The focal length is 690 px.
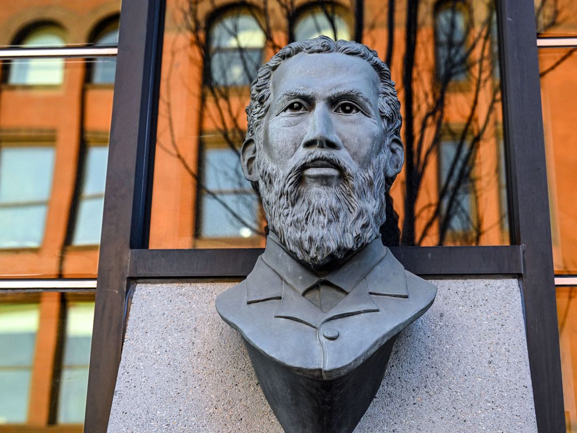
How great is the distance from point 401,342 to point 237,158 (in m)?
1.57

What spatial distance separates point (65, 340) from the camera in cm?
385

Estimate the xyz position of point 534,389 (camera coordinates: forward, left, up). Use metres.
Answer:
(3.36, -1.18, -0.83)

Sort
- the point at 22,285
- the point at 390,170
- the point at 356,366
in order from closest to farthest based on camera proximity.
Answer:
the point at 356,366, the point at 390,170, the point at 22,285

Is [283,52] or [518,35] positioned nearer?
[283,52]

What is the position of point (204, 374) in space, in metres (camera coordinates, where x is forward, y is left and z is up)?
(3.31, 0.40, -0.76)

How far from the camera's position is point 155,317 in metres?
3.47

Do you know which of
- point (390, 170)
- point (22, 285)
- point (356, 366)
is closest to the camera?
point (356, 366)

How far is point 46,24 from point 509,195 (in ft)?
10.2

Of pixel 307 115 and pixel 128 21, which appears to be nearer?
pixel 307 115

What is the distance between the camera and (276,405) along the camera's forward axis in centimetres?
312

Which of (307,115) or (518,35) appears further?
(518,35)

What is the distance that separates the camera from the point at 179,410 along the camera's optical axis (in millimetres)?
3234

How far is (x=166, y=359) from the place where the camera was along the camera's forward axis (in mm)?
3349

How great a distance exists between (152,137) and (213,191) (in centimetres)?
49

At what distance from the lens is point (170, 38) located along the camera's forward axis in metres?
4.39

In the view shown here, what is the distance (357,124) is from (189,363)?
1.38 meters

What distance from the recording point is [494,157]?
13.4 ft

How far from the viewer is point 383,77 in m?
3.43

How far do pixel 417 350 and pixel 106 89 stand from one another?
8.08 feet

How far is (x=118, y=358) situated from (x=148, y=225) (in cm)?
82

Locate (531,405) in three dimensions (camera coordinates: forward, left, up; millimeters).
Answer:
(3198, -1112, -863)

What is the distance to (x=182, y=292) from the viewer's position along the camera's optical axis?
3.53 metres
